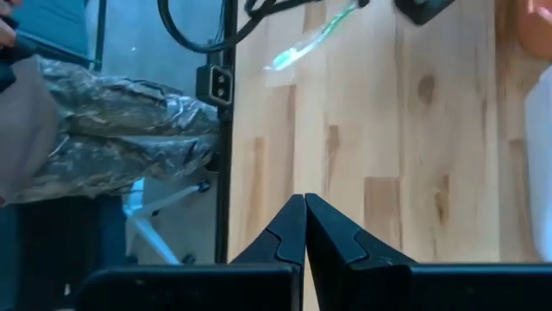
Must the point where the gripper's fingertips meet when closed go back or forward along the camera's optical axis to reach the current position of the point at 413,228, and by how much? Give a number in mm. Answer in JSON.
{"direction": "forward", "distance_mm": 198}

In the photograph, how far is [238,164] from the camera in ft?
1.29

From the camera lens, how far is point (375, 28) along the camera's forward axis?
33.9 cm

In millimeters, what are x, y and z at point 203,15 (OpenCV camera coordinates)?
(-433, -774, 1536)

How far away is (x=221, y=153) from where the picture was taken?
0.41 meters

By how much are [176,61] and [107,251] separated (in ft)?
3.42

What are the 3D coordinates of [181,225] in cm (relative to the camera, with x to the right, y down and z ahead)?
(-50.8, 35.3, 142.1)

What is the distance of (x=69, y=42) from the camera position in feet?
5.34

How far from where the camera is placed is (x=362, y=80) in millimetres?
340

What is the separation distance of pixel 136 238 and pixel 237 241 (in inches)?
50.44

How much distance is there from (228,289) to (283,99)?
0.35m

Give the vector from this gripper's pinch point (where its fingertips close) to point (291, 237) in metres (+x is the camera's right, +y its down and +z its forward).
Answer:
(-0.008, 0.002, -0.040)

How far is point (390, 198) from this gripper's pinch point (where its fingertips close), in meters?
0.24

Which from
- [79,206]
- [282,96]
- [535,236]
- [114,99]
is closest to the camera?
[535,236]

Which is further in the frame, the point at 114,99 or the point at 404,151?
the point at 114,99

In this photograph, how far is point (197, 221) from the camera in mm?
1388

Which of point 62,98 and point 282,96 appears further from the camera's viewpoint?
point 62,98

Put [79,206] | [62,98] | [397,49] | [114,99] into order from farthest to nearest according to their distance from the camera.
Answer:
1. [79,206]
2. [114,99]
3. [62,98]
4. [397,49]

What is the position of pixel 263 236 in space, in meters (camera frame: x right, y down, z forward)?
(-0.004, 0.020, 0.070)

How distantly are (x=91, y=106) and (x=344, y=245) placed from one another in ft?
2.59

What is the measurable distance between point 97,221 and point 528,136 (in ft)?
4.03

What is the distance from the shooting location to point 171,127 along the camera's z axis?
0.90 meters

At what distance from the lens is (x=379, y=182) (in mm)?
324

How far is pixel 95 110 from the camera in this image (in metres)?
0.69

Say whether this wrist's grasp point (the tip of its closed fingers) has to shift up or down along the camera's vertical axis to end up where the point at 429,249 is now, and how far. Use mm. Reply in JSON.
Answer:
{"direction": "down", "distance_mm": 82}

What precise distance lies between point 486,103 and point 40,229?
46.87 inches

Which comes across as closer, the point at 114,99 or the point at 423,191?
the point at 423,191
